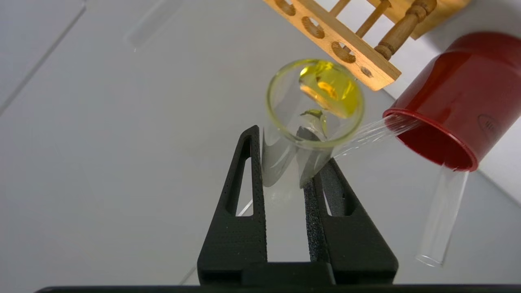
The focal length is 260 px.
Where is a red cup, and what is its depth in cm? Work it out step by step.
Pixel: (462, 96)
Edges: (430, 62), (505, 131)
Size in pixels = √((505 − 430)² + (131 − 62)²) = 102 px
True size ≈ 7.7 cm
Distance from the camera = focal length × true size ÷ size in pixels = 260 × 7.7 ÷ 102 = 19.6 cm
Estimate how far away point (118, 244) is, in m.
0.425
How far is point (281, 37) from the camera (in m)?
0.405
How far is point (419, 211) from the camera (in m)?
0.409
